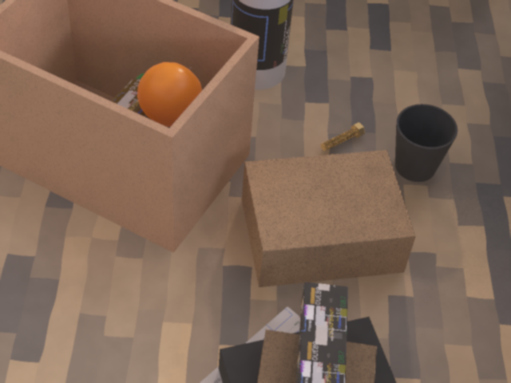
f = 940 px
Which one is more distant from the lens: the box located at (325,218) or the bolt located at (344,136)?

bolt

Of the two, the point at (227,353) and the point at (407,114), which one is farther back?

point at (407,114)

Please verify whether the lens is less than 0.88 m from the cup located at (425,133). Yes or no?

no

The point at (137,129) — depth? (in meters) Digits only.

1.07

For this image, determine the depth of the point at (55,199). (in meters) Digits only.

1.26

